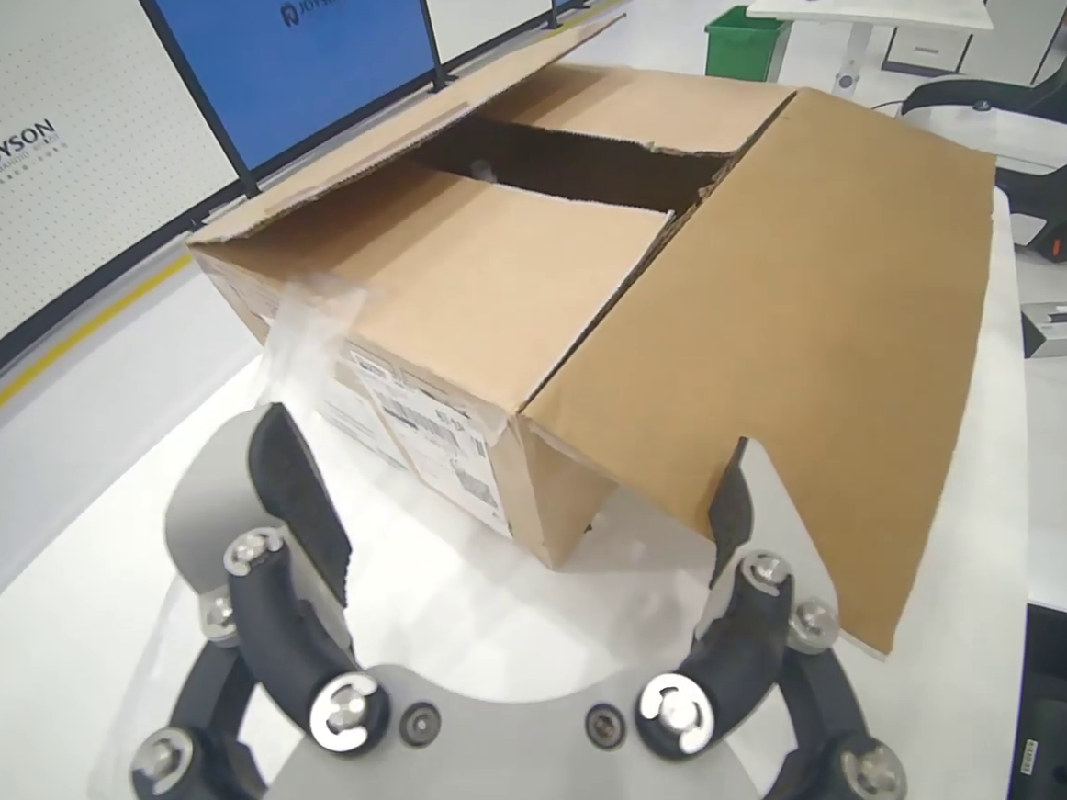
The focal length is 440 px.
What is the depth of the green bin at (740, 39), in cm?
150.6
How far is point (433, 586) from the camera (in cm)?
27.5
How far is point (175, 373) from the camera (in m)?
1.450
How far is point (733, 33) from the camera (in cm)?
142.0
